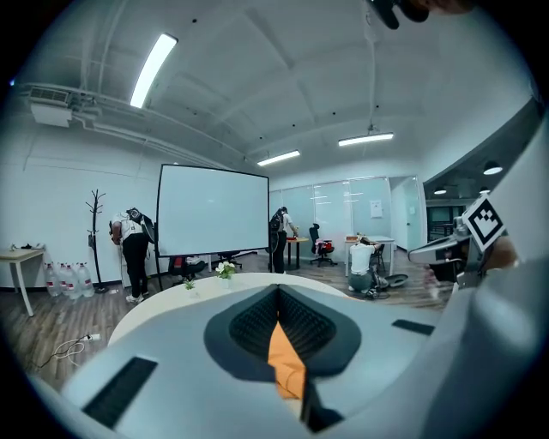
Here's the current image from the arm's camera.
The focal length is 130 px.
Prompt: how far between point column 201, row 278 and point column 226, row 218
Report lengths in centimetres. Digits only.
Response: 191.4

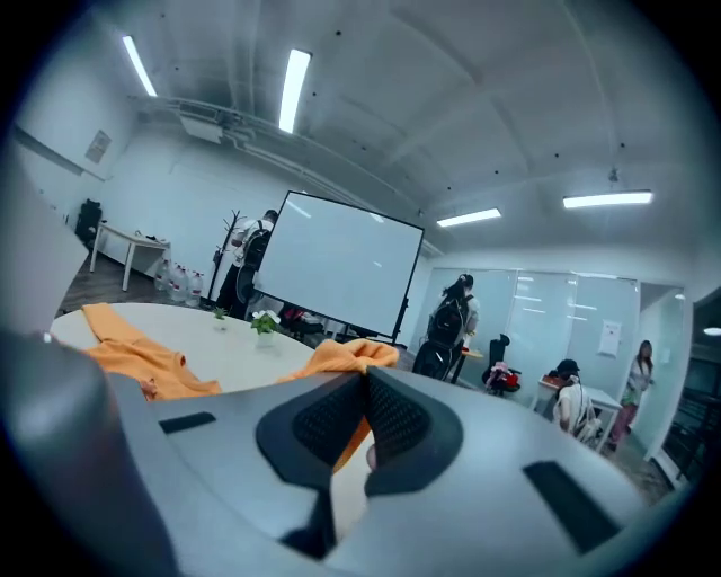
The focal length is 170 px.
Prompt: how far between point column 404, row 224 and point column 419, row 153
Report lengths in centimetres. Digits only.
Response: 236.1

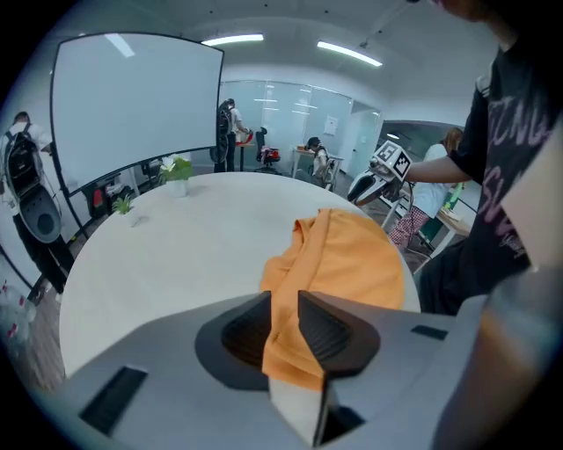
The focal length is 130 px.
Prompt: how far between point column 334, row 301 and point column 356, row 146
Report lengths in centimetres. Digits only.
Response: 503.4

